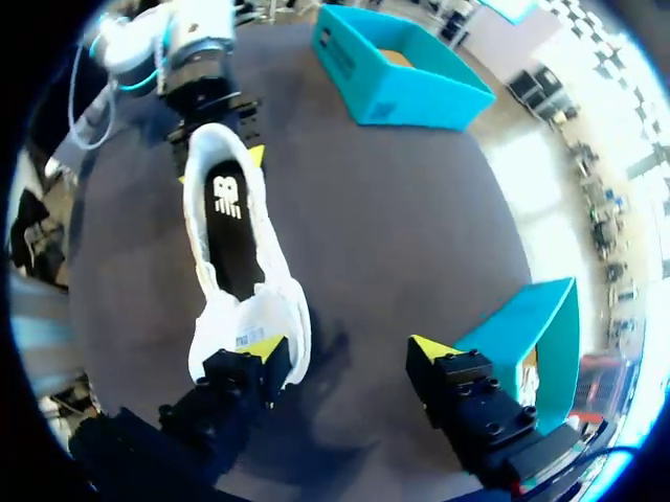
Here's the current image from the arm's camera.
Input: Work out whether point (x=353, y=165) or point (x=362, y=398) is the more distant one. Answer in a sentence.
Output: It's point (x=353, y=165).
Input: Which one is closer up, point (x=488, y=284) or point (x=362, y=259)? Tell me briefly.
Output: Point (x=362, y=259), I think.
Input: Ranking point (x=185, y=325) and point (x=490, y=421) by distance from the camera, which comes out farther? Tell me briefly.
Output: Looks like point (x=185, y=325).
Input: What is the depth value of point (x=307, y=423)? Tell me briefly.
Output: Roughly 23.2 centimetres from the viewpoint.
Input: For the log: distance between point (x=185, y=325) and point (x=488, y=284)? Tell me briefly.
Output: About 49.5 centimetres, straight-line.
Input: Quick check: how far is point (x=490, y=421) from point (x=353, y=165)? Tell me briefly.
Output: Roughly 34.4 centimetres.
